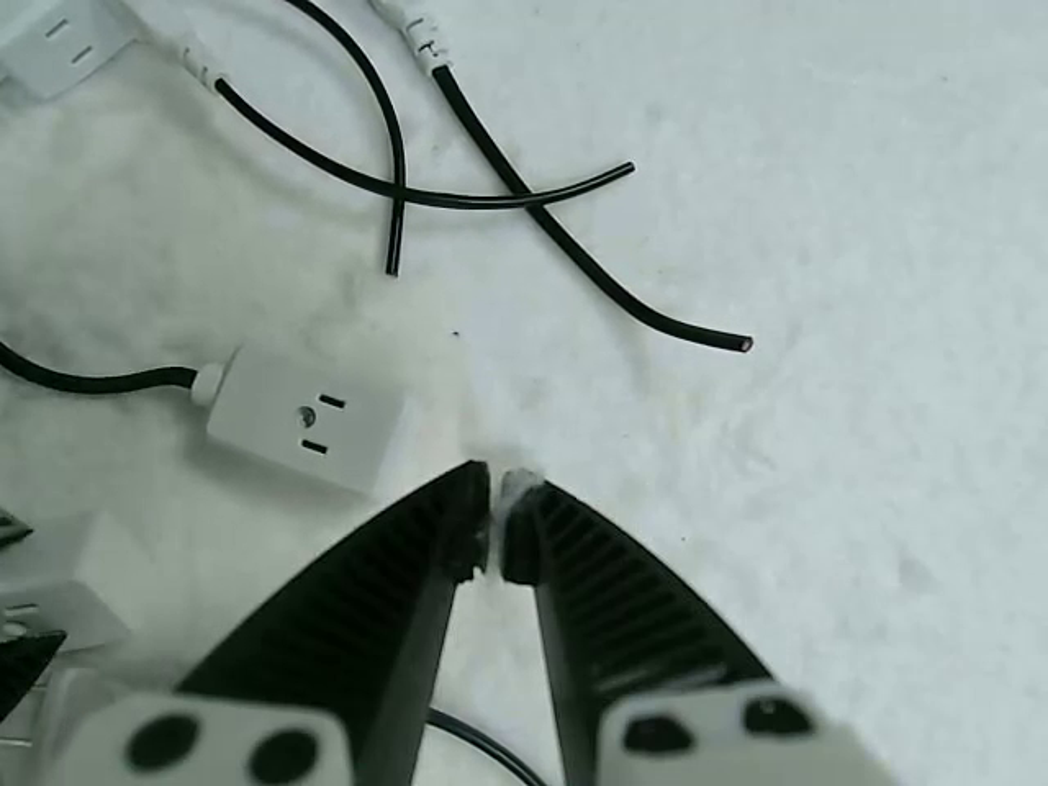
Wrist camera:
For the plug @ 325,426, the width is 27 millimeters.
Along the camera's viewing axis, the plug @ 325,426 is 182 millimeters out.
